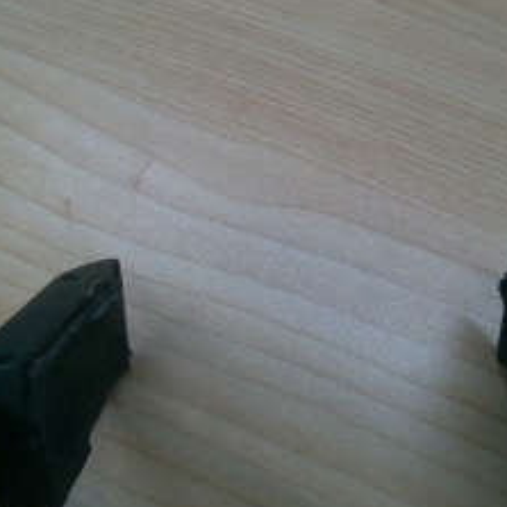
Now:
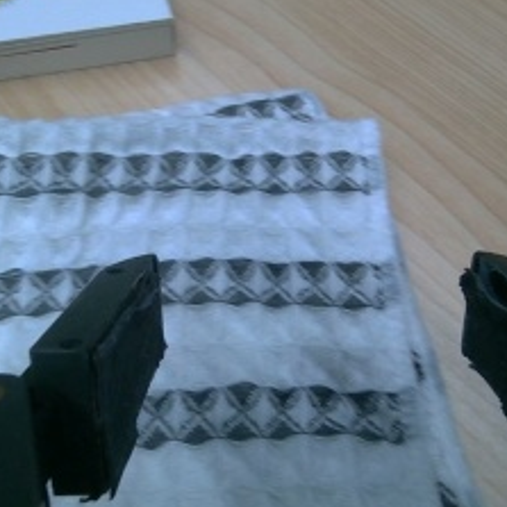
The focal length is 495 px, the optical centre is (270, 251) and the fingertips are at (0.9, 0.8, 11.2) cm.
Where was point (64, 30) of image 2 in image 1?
out of view
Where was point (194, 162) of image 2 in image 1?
out of view
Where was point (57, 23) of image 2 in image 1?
out of view
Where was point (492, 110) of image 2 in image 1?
[89, 12]
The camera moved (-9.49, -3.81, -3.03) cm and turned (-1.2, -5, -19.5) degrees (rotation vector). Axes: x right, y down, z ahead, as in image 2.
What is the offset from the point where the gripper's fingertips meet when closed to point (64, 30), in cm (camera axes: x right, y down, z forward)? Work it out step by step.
In image 1: out of view, so can't triangulate
Depth ≈ 17.1 cm
Right of the camera = (x - centre x) · depth / focal length = (64 - 270) · 17.1 / 495 = -7.1 cm
Down from the camera = (y - centre y) · depth / focal length = (30 - 251) · 17.1 / 495 = -7.6 cm
From the fingertips = (right, down, depth) - fingertips = (-7.1, -7.6, 17.1) - (0.9, 0.8, 11.2) = (-8.0, -8.4, 5.9) cm
Would the fingertips close on that exact spot? no
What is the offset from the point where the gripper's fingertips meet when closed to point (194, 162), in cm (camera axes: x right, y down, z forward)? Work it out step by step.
In image 1: out of view, so can't triangulate
Depth ≈ 15.9 cm
Right of the camera = (x - centre x) · depth / focal length = (194 - 270) · 15.9 / 495 = -2.4 cm
Down from the camera = (y - centre y) · depth / focal length = (162 - 251) · 15.9 / 495 = -2.9 cm
From the fingertips = (right, down, depth) - fingertips = (-2.4, -2.9, 15.9) - (0.9, 0.8, 11.2) = (-3.3, -3.7, 4.7) cm
Would the fingertips close on that exact spot? no
